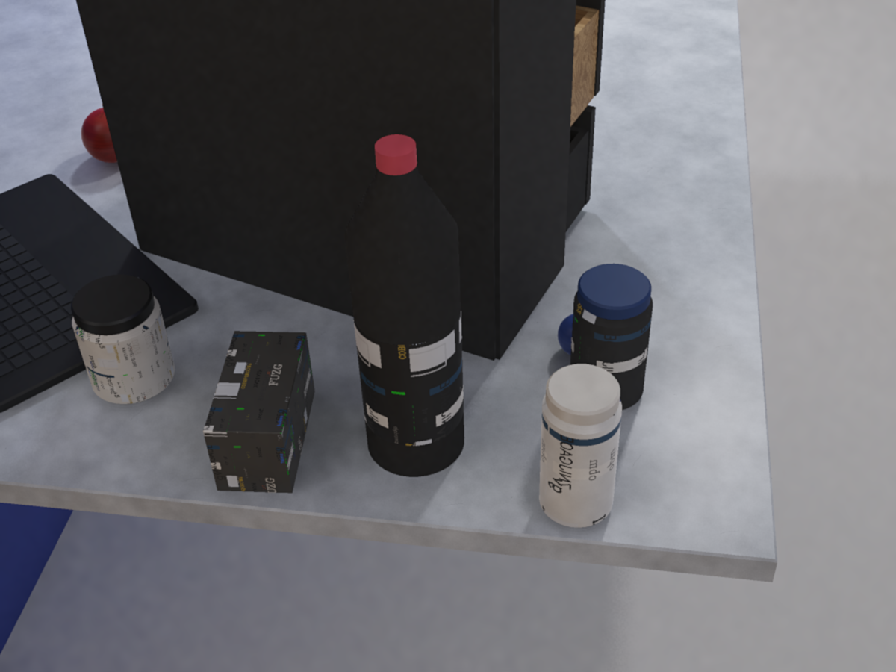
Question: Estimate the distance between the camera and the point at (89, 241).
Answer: Somewhere near 1.277 m.

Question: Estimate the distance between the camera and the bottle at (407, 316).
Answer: Somewhere near 0.900 m.

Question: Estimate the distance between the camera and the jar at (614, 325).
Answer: Somewhere near 0.998 m.

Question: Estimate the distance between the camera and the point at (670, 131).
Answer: Somewhere near 1.432 m.

